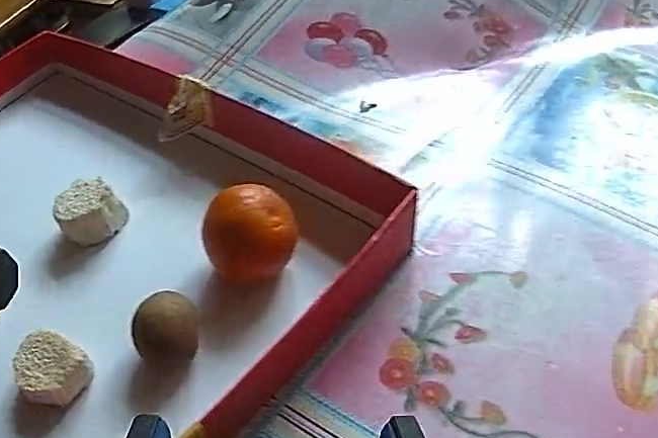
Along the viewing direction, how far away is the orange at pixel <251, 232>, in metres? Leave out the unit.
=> 0.212
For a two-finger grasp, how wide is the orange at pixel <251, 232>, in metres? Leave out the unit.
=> 0.033
